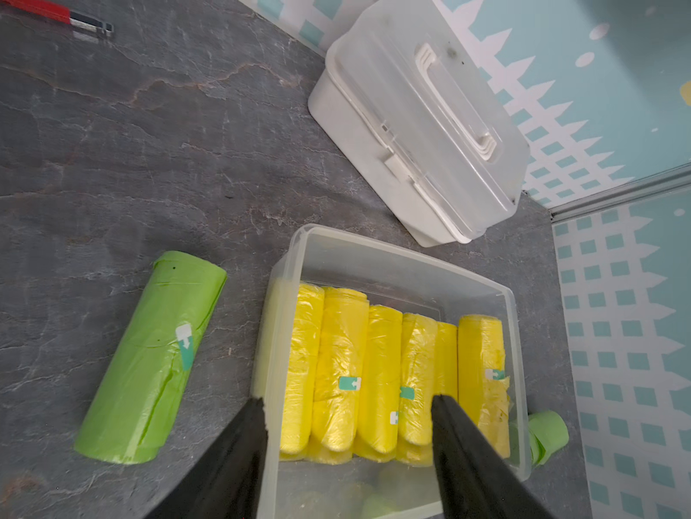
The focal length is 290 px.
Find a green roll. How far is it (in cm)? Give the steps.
Location: (132, 413)
Endpoints: (118, 346), (187, 377)
Size in the image = sqrt((187 - 118)^2 + (377 - 346)^2) = 76 px
Actual size: about 4.8 cm
Depth = focal length * actual size / size in the image = 290 * 4.8 / 76 = 18.3 cm
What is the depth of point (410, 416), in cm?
28.8
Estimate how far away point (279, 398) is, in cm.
17.9
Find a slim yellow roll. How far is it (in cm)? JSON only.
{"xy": [345, 305], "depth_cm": 27.3}
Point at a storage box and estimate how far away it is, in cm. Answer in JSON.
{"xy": [408, 282], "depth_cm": 34.7}
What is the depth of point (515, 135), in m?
0.365
